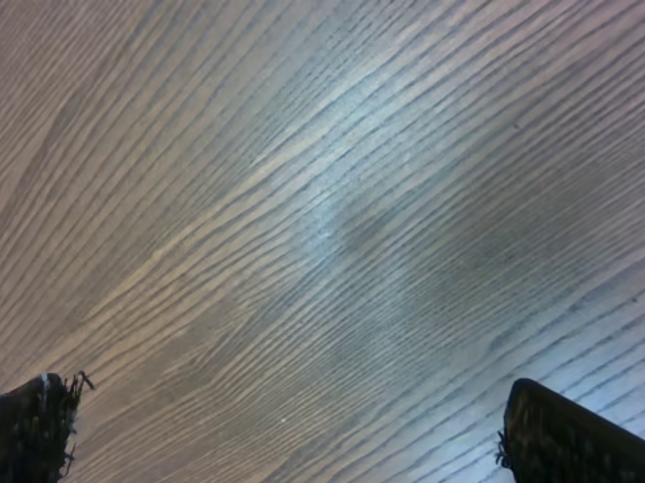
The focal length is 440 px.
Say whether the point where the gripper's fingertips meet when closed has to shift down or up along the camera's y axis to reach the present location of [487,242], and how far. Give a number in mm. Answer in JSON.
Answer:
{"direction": "up", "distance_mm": 34}

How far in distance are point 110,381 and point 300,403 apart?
0.483 ft

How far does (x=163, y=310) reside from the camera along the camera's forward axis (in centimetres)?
29.6

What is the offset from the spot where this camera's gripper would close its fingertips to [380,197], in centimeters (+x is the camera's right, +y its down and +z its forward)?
(3.9, -5.9, 15.6)

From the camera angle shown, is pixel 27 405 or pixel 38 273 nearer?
pixel 27 405

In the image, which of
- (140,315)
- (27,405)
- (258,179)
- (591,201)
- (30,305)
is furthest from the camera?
(30,305)

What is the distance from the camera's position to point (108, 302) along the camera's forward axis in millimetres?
305

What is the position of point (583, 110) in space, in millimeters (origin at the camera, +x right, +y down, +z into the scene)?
(129, -65, 223)

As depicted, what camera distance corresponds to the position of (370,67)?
0.241 m

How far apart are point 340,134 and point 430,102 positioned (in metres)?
0.051

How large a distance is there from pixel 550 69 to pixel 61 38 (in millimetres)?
298

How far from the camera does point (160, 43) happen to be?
264 millimetres

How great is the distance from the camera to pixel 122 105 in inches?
10.91

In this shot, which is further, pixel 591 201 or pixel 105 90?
pixel 105 90

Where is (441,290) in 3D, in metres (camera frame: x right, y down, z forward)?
(0.067, 0.028, 0.252)

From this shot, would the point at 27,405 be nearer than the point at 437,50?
Yes

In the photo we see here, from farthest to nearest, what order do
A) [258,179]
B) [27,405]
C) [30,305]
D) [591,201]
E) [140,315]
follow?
[30,305], [140,315], [258,179], [591,201], [27,405]

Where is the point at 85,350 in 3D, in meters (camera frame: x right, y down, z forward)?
(-0.179, 0.083, 0.317)

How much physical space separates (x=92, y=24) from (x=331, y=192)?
192mm

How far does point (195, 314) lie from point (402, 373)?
0.457 feet

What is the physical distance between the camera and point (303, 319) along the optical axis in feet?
0.899

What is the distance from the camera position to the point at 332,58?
0.244 meters

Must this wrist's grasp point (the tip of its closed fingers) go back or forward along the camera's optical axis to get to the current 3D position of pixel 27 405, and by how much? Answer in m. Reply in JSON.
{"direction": "back", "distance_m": 0.020}

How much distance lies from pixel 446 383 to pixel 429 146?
0.137m

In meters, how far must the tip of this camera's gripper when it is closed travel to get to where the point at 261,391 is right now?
0.208

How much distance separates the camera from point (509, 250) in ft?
0.791

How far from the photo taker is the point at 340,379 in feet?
0.903
